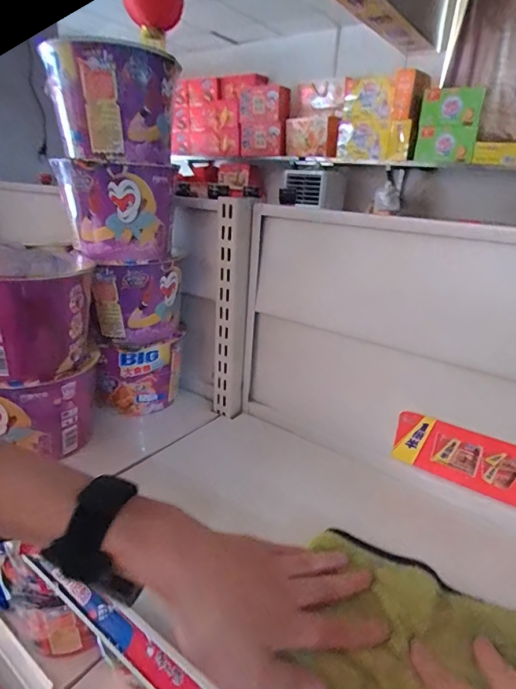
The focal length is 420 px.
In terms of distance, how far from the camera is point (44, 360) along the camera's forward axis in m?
0.44

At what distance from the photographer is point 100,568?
0.24 metres

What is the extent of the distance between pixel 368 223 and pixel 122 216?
26.8 centimetres

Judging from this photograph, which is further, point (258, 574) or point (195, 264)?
point (195, 264)

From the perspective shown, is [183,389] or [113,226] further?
[183,389]

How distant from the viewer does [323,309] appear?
0.53 meters

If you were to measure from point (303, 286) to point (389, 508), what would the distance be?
0.28m

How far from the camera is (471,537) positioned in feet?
1.40

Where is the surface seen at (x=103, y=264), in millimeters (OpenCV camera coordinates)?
(-181, -94, 489)

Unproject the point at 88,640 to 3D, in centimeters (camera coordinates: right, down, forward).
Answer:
(-20.9, 36.3, 51.4)

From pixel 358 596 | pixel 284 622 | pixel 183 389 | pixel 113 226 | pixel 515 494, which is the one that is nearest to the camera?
pixel 284 622

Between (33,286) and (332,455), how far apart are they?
38.2cm

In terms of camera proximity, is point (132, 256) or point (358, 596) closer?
point (358, 596)

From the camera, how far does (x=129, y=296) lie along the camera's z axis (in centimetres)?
51.1

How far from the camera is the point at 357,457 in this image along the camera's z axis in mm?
509

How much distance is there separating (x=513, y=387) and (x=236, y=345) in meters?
0.32

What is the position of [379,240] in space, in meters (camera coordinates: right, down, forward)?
(0.132, -0.113, 0.453)

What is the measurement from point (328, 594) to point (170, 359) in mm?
354

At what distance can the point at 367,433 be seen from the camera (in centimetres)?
50.6

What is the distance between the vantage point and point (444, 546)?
0.44 m

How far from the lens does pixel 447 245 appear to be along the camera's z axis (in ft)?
1.34

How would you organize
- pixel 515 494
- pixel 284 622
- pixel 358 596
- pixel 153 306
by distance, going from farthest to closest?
pixel 153 306 → pixel 515 494 → pixel 358 596 → pixel 284 622

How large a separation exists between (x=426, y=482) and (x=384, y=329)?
0.18 metres
